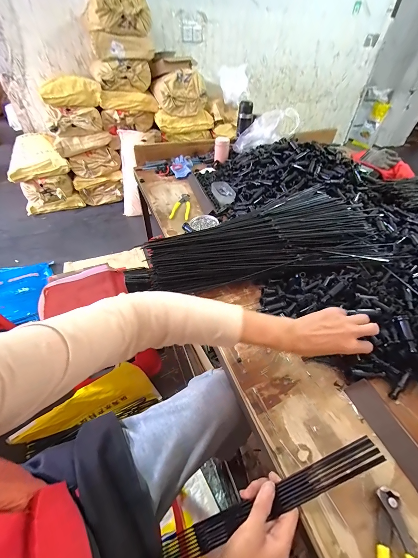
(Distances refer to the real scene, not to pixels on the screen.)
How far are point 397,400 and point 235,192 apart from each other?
729mm

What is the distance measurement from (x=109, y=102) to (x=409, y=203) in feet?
6.39

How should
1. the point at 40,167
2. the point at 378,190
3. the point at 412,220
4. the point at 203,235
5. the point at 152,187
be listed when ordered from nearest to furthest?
the point at 203,235, the point at 412,220, the point at 378,190, the point at 152,187, the point at 40,167

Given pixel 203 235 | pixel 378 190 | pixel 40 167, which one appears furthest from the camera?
pixel 40 167

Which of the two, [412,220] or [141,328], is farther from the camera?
[412,220]

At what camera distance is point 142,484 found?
0.42 metres

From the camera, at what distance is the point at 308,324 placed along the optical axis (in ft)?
1.25

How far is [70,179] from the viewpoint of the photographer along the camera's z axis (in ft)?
6.65

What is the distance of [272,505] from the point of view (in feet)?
1.05

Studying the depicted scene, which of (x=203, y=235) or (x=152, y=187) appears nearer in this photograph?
(x=203, y=235)

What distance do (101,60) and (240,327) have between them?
2.15 meters

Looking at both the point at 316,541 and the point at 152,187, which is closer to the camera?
the point at 316,541

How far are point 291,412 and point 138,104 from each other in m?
2.14

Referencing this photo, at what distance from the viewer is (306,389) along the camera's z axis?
42.5cm

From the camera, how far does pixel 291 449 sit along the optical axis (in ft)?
1.19

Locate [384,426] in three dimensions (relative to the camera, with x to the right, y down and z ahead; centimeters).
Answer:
(28.0, 23.6, 38.9)

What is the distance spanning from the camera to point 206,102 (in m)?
1.80

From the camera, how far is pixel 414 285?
1.778 feet

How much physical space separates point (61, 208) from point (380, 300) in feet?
7.66

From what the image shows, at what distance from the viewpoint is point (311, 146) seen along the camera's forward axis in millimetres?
858

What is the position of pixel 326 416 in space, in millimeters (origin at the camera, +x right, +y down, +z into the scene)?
(191, 224, 397)

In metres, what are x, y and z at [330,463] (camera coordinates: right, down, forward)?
(0.150, 0.228, 0.300)

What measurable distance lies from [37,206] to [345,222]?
2284 mm
